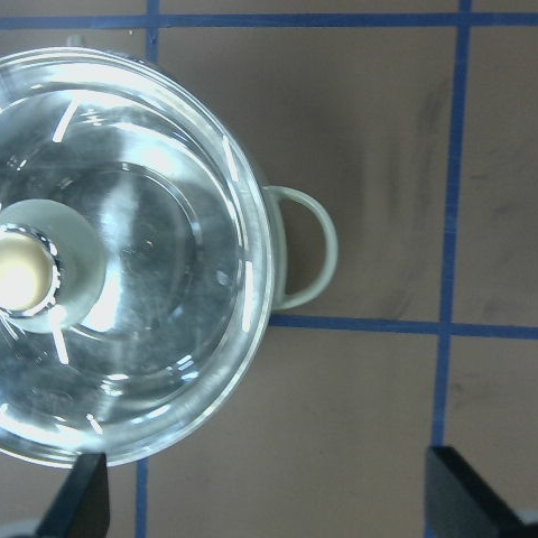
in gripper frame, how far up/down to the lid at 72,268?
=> 5.0 centimeters up
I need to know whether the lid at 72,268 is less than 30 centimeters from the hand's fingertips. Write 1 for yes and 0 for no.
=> 1
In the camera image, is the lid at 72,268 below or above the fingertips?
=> above
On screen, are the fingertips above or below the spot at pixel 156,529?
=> above
